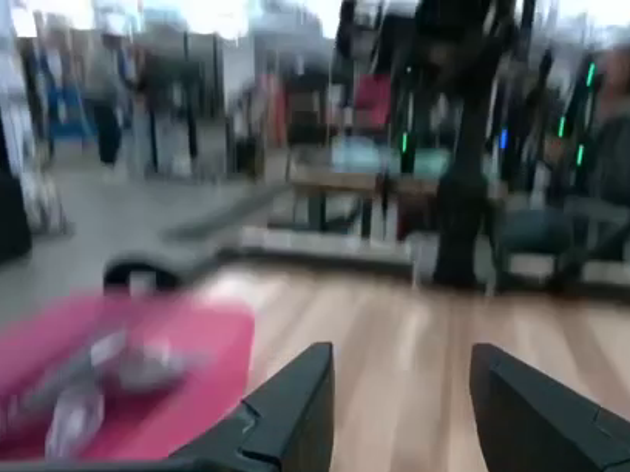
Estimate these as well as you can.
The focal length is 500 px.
### The bundles at pixel [77, 417] — how much sideways and how much up or down to line up, in centimetres?
21.9 left and 15.6 down

### Give the depth of the bundles at pixel [77, 417] relative to the camera. (in centimetres) Digits only.
35.3

### How much left-right adjustment before the fingers are lined up with the tray at pixel [204, 335], in centimetres?
16.8 left

### How far is the tray at pixel [204, 335] beyond where the jaws currently end, along the gripper axis, in centimetres? Digits only.
33.0

